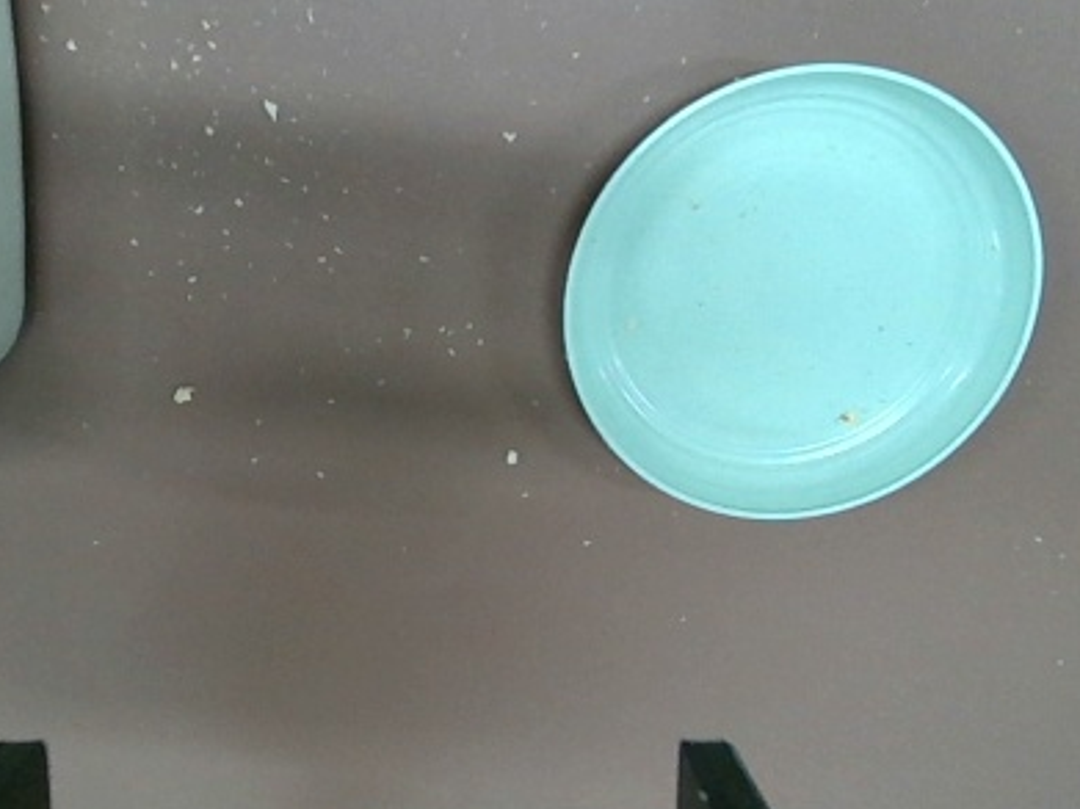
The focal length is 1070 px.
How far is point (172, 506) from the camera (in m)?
0.505
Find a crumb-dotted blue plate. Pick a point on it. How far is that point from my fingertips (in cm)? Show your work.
Where the fingertips would meet: at (367, 764), depth: about 16.4 cm
Crumb-dotted blue plate: at (802, 280), depth: about 46.3 cm
Forward = object depth - fingertip depth = 46.3 - 16.4 = 29.9 cm
Right of the fingertips: about 17.0 cm
Down from the fingertips: about -9.7 cm
Straight-line distance = sqrt(forward^2 + right^2 + down^2) = sqrt(29.9^2 + 17.0^2 + (-9.7)^2) = 35.7 cm
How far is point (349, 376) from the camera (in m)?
0.482
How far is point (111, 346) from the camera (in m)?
0.476
